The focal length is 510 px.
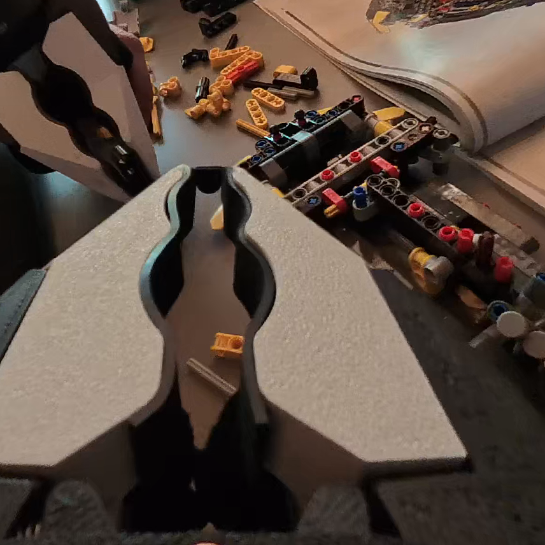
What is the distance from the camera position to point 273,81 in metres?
0.347

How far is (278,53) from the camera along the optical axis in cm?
36.3

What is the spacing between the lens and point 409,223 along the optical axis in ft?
0.687

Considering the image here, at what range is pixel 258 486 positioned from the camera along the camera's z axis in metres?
0.190

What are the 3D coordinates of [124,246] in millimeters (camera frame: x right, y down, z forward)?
(-30, -6, 98)

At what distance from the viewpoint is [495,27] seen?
0.921ft

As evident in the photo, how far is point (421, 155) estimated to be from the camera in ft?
0.843

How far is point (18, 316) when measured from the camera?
8.2 cm

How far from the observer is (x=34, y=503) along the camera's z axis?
61 millimetres

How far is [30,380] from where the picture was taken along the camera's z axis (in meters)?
0.072
